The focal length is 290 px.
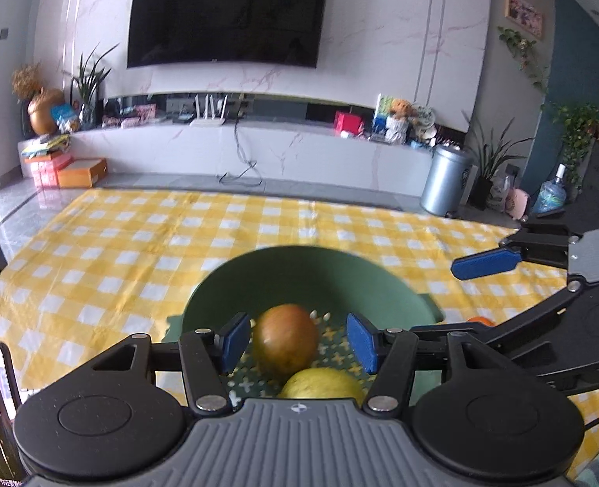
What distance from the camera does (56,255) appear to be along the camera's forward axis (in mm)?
332

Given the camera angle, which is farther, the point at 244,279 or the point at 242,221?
the point at 242,221

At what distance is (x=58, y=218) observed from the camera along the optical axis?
0.417 meters

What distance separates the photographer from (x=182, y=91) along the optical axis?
1613 mm

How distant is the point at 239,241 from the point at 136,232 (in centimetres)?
17.1

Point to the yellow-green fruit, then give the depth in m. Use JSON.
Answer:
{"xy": [322, 384], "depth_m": 0.184}

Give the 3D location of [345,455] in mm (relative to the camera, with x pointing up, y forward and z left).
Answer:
(-40, 44, -9)

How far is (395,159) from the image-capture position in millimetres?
1690

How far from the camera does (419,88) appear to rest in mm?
1666

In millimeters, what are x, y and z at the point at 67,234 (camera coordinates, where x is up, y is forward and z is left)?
(17, 377, 390)

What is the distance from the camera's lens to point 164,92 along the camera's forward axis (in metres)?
1.600

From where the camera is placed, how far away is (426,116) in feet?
5.635

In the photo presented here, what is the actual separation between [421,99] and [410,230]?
1.651 meters

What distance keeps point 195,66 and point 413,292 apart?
1.889 m

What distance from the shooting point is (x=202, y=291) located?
223 mm

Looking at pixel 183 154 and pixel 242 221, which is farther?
pixel 183 154

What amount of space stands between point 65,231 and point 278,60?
1.555 metres

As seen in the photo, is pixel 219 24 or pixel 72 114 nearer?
pixel 219 24
